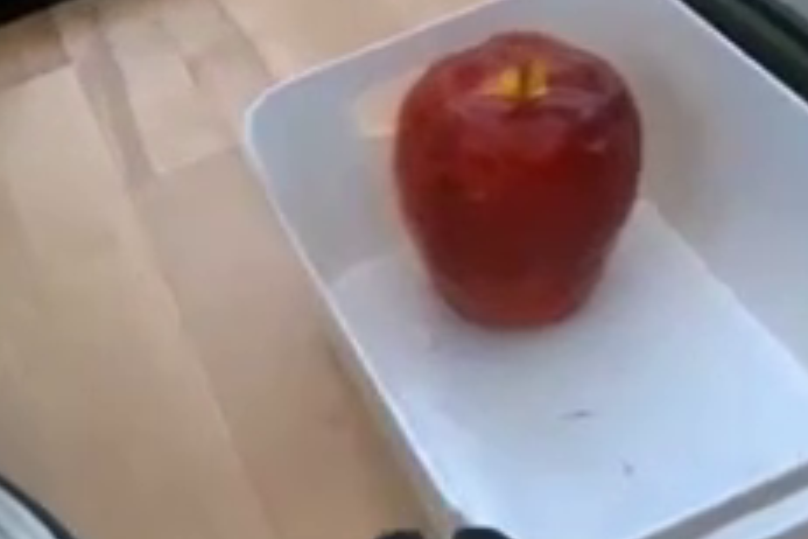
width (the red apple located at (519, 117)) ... 0.071 m
